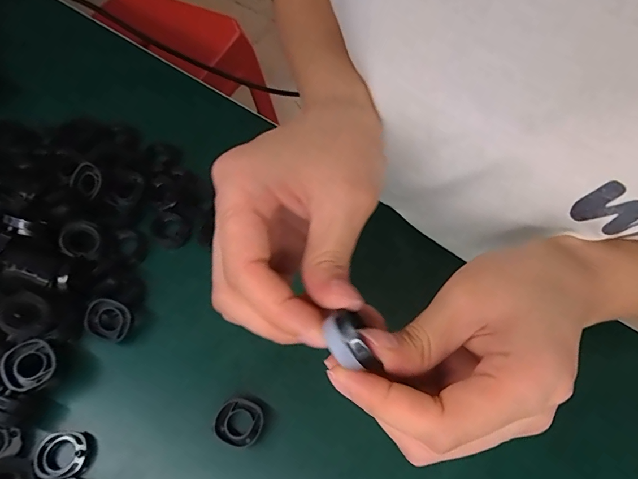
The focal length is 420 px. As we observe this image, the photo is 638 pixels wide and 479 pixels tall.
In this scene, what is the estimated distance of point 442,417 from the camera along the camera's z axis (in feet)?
0.41

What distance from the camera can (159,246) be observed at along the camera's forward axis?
290 mm

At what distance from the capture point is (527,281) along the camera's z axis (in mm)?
152

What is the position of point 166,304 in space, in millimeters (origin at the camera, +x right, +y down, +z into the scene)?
(-95, 42, 274)

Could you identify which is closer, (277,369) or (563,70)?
(563,70)

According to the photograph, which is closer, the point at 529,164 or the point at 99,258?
the point at 529,164

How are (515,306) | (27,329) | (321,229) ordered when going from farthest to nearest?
(27,329)
(321,229)
(515,306)

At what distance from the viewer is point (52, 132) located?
339 mm

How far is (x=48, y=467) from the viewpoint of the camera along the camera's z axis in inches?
8.95

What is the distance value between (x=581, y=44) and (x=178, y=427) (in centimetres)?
26.4

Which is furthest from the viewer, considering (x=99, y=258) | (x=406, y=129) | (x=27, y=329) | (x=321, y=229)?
(x=99, y=258)

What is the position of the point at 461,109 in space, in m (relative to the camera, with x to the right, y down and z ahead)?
(0.063, -0.057, 0.182)

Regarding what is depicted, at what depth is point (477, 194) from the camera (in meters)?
0.20

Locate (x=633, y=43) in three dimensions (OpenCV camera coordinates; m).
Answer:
(0.108, -0.067, 0.139)

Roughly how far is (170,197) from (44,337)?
0.370 ft

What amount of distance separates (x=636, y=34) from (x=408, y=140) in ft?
0.31

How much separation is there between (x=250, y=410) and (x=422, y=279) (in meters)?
0.12

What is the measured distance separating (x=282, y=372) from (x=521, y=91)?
0.19 meters

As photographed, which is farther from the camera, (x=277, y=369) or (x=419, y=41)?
(x=277, y=369)

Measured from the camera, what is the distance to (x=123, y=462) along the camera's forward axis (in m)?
0.23

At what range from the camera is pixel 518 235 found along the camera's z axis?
0.669 feet

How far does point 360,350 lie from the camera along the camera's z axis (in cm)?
14.1

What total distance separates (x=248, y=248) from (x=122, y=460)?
165 mm
